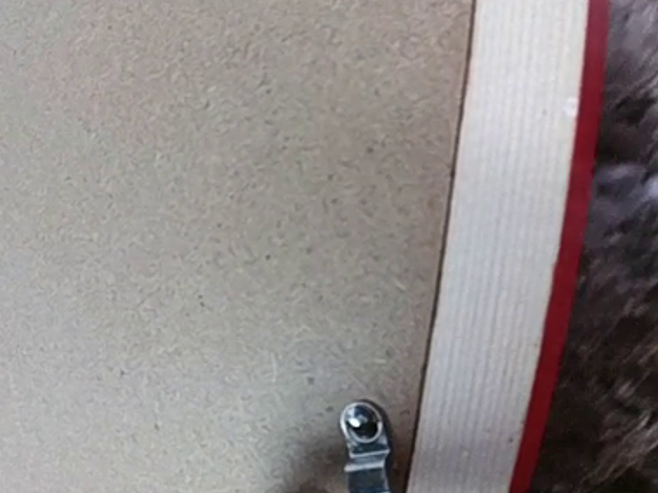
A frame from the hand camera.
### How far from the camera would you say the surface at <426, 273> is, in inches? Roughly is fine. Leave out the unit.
4

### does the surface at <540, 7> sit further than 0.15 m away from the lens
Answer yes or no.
No

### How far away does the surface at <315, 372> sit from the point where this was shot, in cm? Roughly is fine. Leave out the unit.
11

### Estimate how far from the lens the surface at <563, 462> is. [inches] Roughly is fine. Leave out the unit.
4

